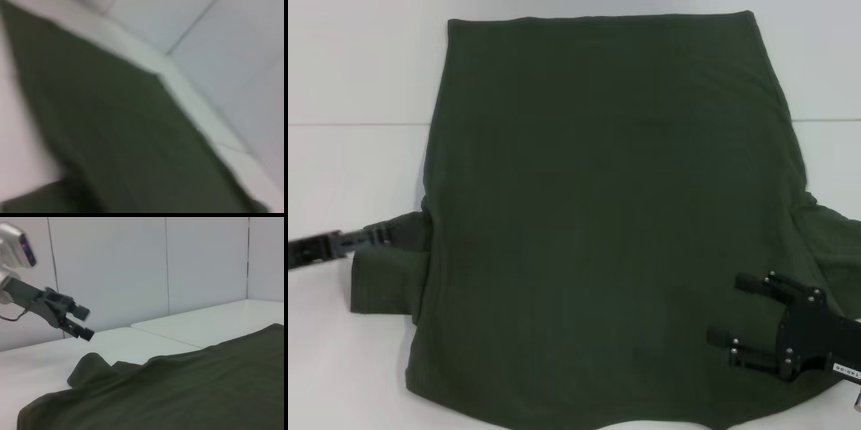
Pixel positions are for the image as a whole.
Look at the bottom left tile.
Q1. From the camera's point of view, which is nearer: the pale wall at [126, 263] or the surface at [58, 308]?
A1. It looks like the surface at [58, 308] is nearer.

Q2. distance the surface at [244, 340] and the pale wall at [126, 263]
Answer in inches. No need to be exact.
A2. roughly 17 in

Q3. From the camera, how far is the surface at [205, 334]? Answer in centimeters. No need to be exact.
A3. Roughly 79 cm.

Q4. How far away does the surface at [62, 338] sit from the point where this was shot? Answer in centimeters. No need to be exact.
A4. That's 84 cm.

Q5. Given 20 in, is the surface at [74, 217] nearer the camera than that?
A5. no

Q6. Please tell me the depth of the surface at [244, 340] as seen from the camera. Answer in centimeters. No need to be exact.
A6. Estimated at 72 cm.

